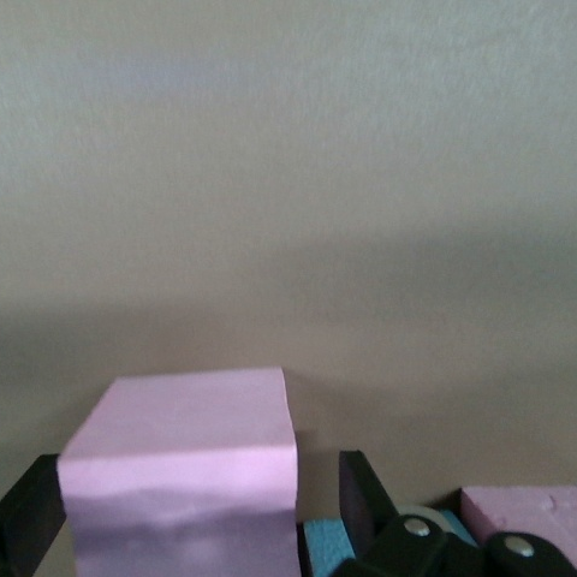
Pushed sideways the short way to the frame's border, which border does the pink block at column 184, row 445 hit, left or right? left
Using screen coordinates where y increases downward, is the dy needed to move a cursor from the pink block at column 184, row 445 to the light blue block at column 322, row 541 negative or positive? positive
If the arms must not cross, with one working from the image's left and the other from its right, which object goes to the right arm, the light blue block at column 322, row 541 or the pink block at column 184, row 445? the light blue block
